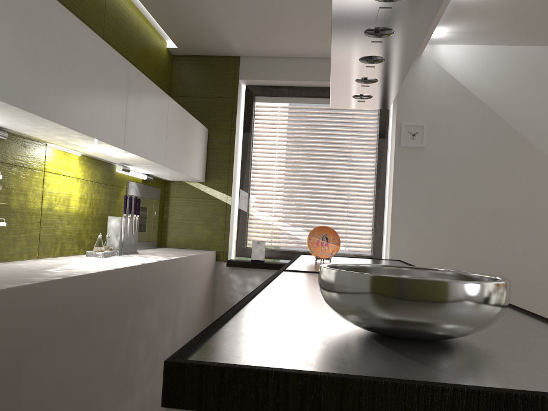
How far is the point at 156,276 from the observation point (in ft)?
8.99

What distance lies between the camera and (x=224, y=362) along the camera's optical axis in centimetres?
63

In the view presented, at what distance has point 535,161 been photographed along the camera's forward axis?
3901mm

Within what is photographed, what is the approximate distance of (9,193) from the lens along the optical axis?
7.22ft

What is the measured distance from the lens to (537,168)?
154 inches

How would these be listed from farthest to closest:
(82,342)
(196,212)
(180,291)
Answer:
1. (196,212)
2. (180,291)
3. (82,342)

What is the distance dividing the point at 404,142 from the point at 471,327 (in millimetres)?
3348

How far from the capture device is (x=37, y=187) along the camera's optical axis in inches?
94.8

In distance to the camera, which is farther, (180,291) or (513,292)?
(513,292)

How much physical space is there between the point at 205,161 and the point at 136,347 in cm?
202

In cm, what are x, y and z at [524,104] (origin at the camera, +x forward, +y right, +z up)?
(393, 185, 74)

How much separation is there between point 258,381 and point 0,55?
143 cm

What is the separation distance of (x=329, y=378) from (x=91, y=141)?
2011 mm

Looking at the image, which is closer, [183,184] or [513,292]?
[513,292]

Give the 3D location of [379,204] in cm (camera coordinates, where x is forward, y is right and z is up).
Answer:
(426, 85, 1)

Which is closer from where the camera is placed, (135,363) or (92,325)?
(92,325)

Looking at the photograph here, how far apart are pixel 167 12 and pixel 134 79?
3.40ft

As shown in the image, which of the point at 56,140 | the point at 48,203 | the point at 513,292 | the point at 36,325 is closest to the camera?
the point at 36,325

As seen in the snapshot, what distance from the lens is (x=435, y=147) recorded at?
157 inches

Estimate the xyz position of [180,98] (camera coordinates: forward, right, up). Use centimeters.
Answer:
(431, -77, 87)

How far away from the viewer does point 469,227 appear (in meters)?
3.93

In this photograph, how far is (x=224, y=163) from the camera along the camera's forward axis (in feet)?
13.9

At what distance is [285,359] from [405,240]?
11.3ft
